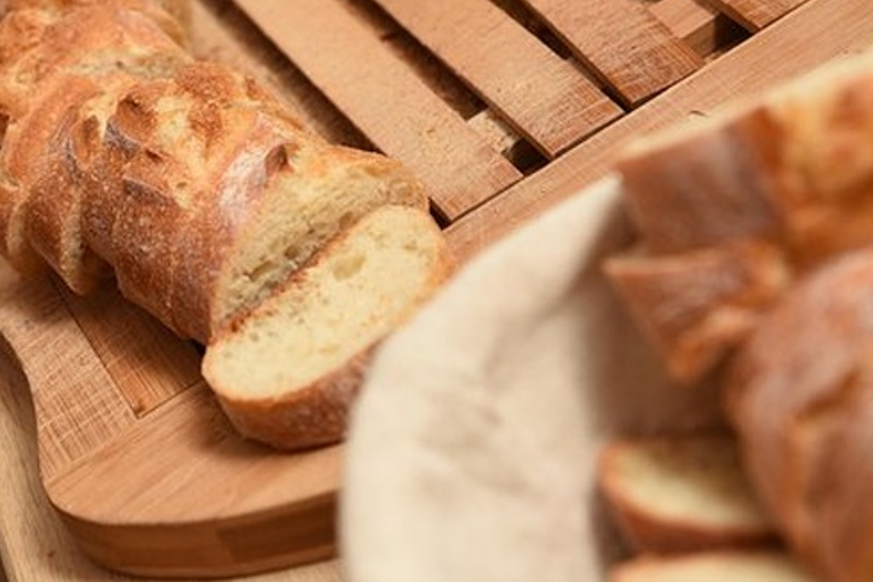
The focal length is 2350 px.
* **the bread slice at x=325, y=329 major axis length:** 9.1 centimetres.
